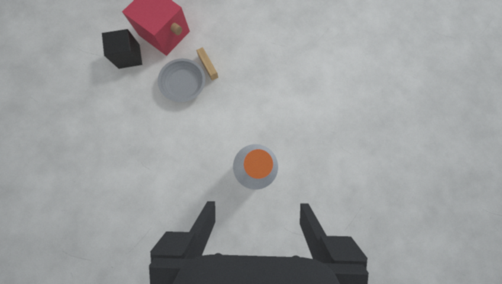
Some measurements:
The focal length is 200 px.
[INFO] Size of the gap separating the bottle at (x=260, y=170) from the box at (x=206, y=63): 15.0 centimeters
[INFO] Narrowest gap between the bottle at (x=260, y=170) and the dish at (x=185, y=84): 13.0 centimeters
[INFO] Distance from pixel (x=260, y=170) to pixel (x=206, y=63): 24.5 centimeters
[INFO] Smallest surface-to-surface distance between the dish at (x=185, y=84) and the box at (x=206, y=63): 0.6 centimeters
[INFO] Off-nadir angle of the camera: 11 degrees
